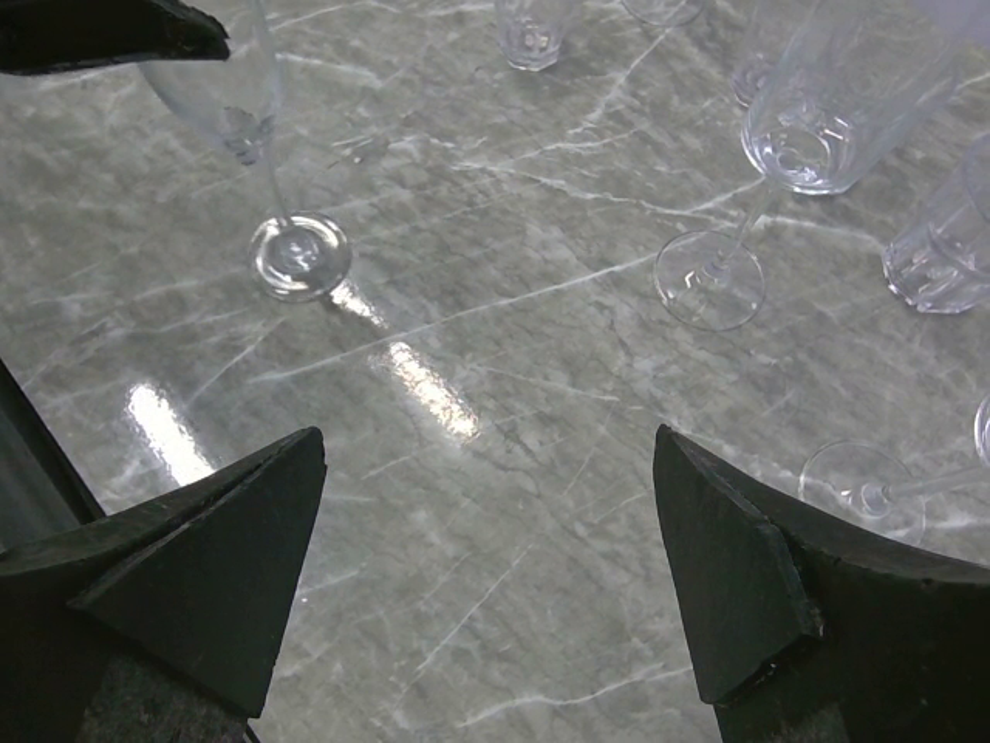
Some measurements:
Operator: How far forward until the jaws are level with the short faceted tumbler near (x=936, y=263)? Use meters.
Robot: That'd be 0.216 m.
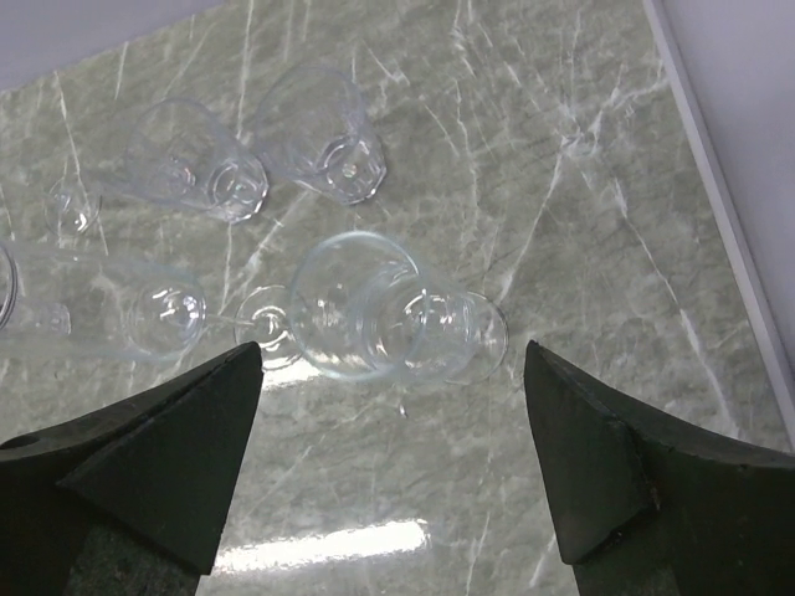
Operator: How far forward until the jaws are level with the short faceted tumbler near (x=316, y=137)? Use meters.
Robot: That'd be 0.306 m.
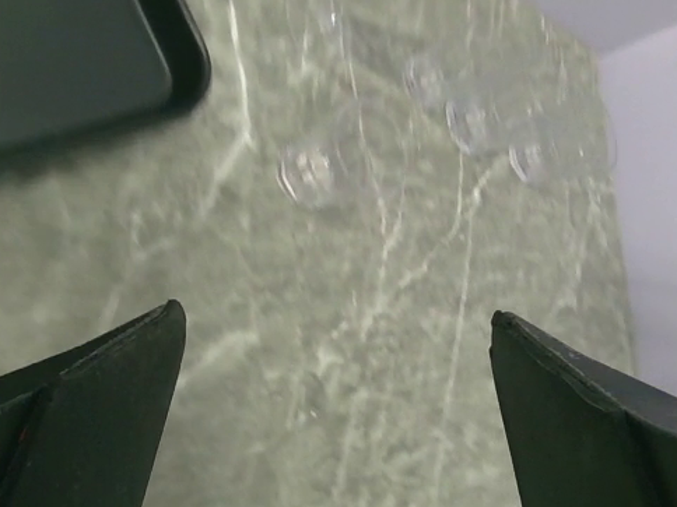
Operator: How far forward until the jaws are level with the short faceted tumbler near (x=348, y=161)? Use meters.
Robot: That'd be 0.246 m.
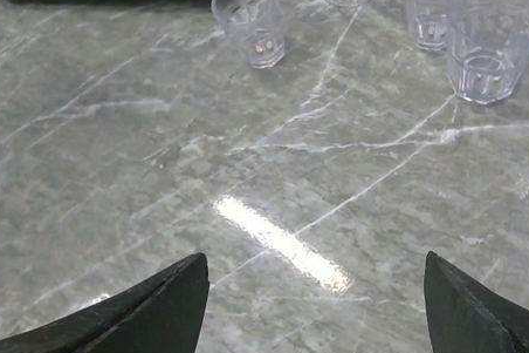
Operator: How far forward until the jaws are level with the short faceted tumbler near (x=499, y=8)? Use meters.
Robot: That'd be 0.375 m.
